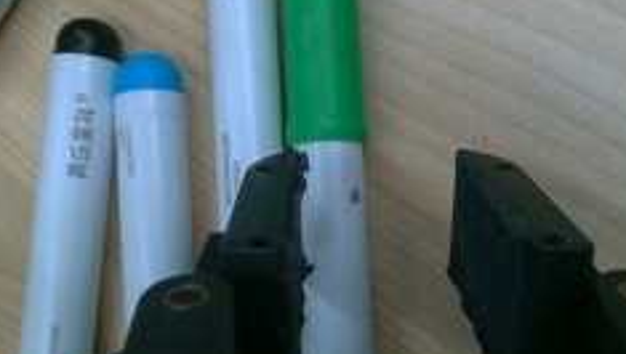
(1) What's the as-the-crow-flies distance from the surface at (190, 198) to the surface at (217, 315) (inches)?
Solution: 2.5 inches
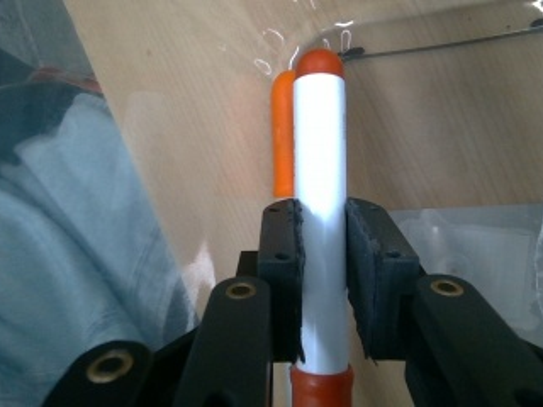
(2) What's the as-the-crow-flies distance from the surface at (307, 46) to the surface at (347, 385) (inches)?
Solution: 4.9 inches
